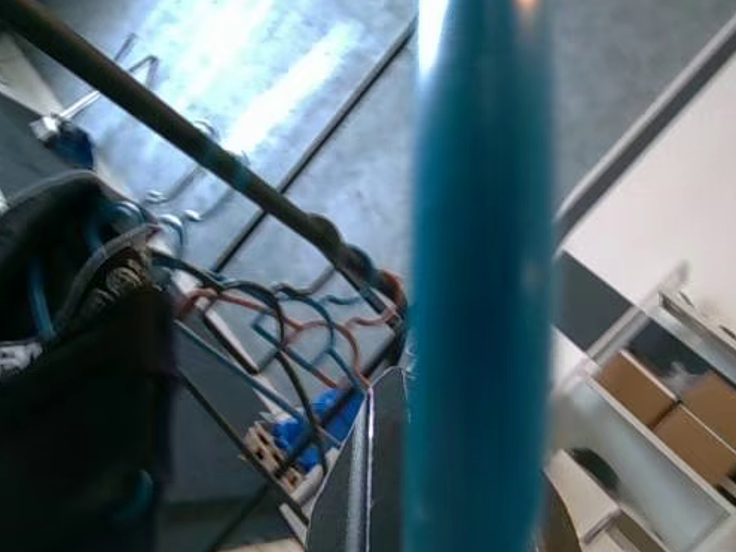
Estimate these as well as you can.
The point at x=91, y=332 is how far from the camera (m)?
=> 0.330 metres
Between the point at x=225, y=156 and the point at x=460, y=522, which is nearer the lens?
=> The point at x=460, y=522
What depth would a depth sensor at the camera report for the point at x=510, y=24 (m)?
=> 0.057 metres
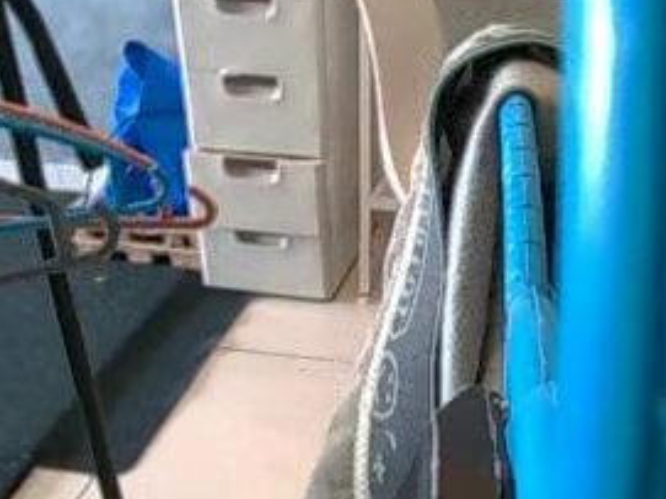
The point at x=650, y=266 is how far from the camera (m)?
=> 0.050 metres
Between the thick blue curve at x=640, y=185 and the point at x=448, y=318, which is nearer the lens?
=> The thick blue curve at x=640, y=185
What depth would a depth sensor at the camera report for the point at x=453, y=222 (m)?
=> 0.137 metres
